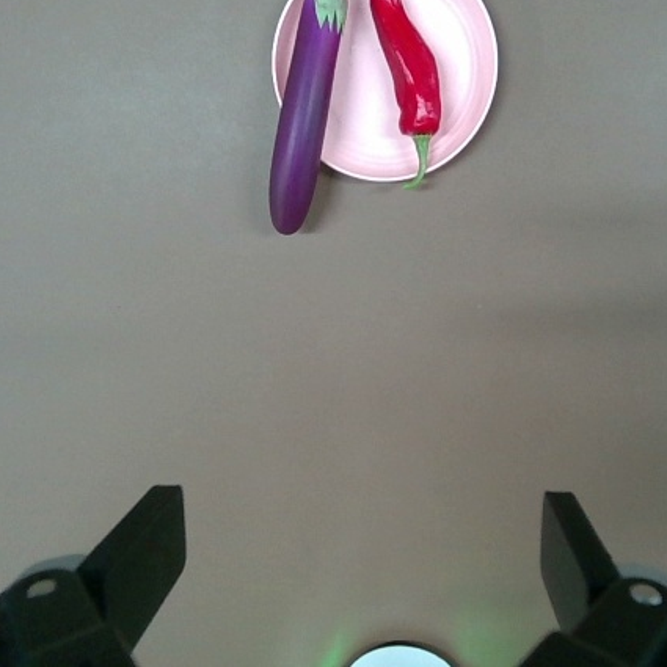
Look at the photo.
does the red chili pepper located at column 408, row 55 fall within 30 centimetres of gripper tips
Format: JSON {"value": false}
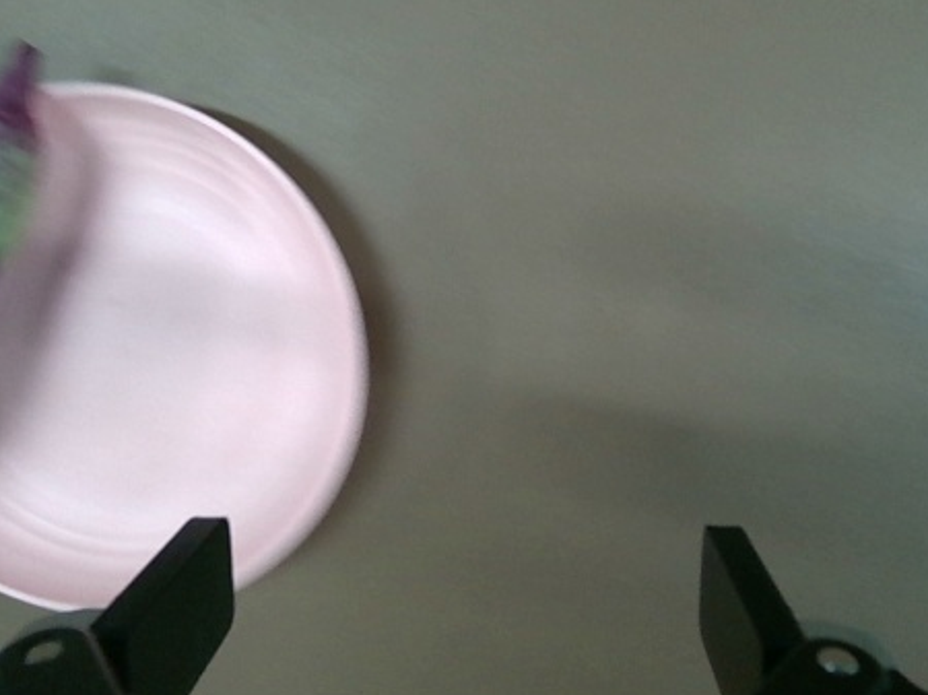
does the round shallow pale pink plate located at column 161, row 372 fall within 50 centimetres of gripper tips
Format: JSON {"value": true}
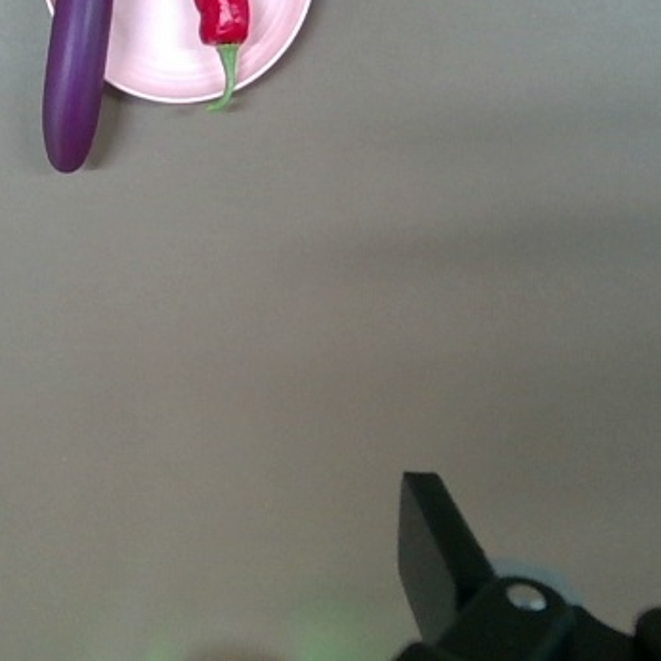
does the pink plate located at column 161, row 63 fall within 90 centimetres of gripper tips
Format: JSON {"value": true}
